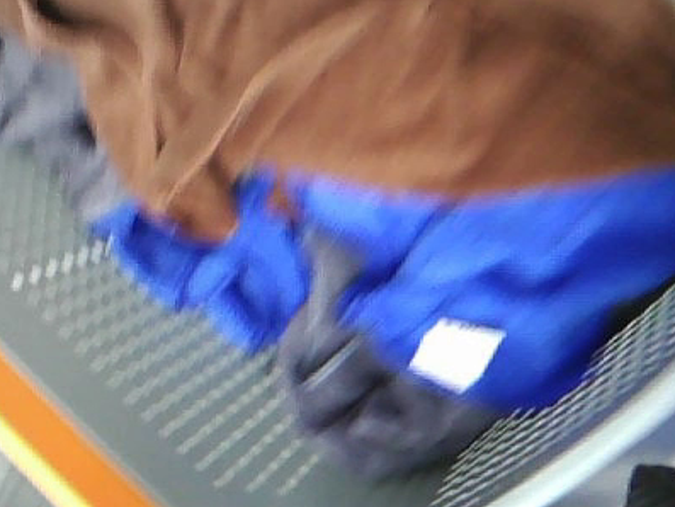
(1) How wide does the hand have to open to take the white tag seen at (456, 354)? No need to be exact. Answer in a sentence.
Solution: The breadth of the white tag seen at (456, 354) is about 3 cm.
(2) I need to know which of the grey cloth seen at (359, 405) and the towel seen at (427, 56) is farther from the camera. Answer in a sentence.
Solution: Of the grey cloth seen at (359, 405) and the towel seen at (427, 56), the one farther from the camera is the grey cloth.
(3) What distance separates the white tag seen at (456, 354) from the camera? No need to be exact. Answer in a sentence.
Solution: Seen from the camera, the white tag seen at (456, 354) lies at a depth of 35 cm.
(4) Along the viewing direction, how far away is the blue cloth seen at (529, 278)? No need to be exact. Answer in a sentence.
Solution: From the lens, the blue cloth seen at (529, 278) is about 33 cm away.
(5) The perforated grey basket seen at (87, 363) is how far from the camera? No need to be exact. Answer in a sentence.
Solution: The z-distance from the camera to the perforated grey basket seen at (87, 363) is 36 cm.
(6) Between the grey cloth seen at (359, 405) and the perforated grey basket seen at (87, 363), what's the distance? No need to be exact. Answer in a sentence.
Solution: The perforated grey basket seen at (87, 363) lies at a distance from the grey cloth seen at (359, 405) of about 13 cm.
